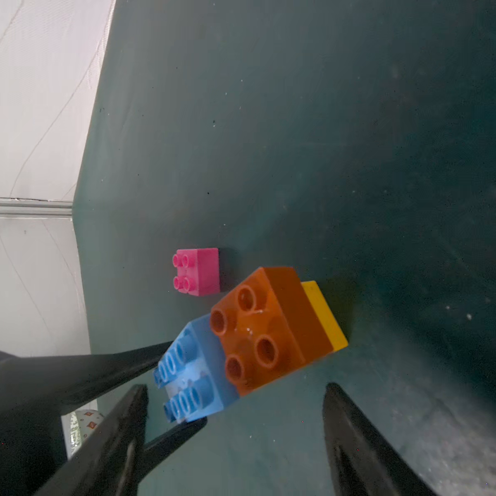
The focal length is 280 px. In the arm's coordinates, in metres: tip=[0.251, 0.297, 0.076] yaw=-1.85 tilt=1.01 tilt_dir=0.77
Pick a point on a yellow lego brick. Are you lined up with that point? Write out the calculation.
Yellow lego brick: at (340, 339)
Spot straight below the gripper: (332, 358)
Error right in the image ≈ 0.002 m
Error up in the image ≈ 0.009 m
Image right, in the arm's axes = (cos(yaw), sin(yaw)) = (cos(-1.85), sin(-1.85)) = (-0.276, -0.961)
Image up, in the arm's axes = (-sin(yaw), cos(yaw)) = (0.961, -0.276)
Move = error right × image right + error up × image up = 0.002 × (-0.276, -0.961) + 0.009 × (0.961, -0.276) = (0.008, -0.004) m
New position = tip + move = (0.251, 0.297) + (0.008, -0.004) = (0.259, 0.293) m
Length of the move = √(0.008² + (-0.004)²) = 0.009 m
Lined up (within 0.02 m)? 0.009 < 0.02, so yes
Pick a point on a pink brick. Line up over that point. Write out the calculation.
Pink brick: at (196, 280)
Spot straight below the gripper: (332, 358)
Error right in the image ≈ -0.100 m
Error up in the image ≈ 0.023 m
Image right, in the arm's axes = (cos(yaw), sin(yaw)) = (cos(-1.85), sin(-1.85)) = (-0.276, -0.961)
Image up, in the arm's axes = (-sin(yaw), cos(yaw)) = (0.961, -0.276)
Move = error right × image right + error up × image up = -0.100 × (-0.276, -0.961) + 0.023 × (0.961, -0.276) = (0.050, 0.090) m
New position = tip + move = (0.251, 0.297) + (0.050, 0.090) = (0.301, 0.387) m
Length of the move = √(0.050² + 0.090²) = 0.103 m
Lined up before the move (within 0.02 m)? 0.103 ≥ 0.02, so no
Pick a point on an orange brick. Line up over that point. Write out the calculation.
Orange brick: at (265, 324)
Spot straight below the gripper: (332, 358)
Error right in the image ≈ 0.010 m (measured in the arm's xy plane; from this camera angle, the point appears left of the landing spot)
Error up in the image ≈ 0.027 m
Image right, in the arm's axes = (cos(yaw), sin(yaw)) = (cos(-1.85), sin(-1.85)) = (-0.276, -0.961)
Image up, in the arm's axes = (-sin(yaw), cos(yaw)) = (0.961, -0.276)
Move = error right × image right + error up × image up = 0.010 × (-0.276, -0.961) + 0.027 × (0.961, -0.276) = (0.023, -0.017) m
New position = tip + move = (0.251, 0.297) + (0.023, -0.017) = (0.274, 0.280) m
Length of the move = √(0.023² + (-0.017)²) = 0.029 m
Lined up before the move (within 0.02 m)? 0.029 ≥ 0.02, so no
